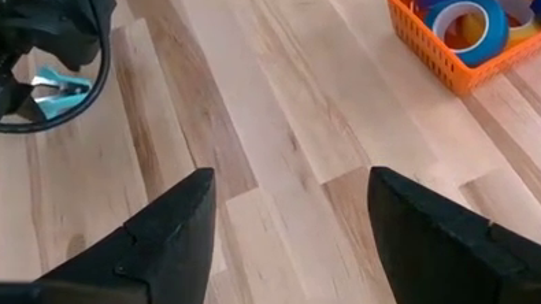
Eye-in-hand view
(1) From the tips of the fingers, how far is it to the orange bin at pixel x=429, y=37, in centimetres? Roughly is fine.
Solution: ~27cm
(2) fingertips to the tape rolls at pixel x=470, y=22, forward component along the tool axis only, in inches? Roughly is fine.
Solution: ~10in
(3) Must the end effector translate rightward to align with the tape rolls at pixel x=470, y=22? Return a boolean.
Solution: True
